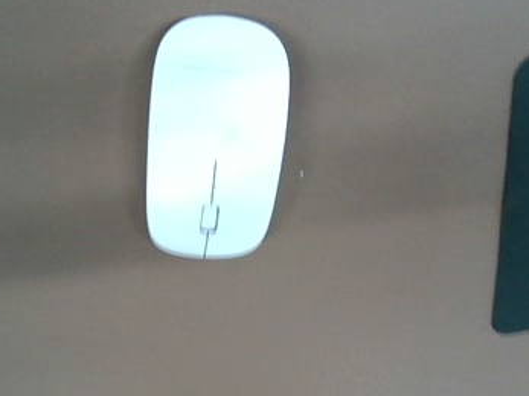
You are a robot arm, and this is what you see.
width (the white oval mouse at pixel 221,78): 5.8 centimetres.
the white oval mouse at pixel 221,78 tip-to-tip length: 11.2 centimetres.
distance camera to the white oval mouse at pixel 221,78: 24.8 centimetres.
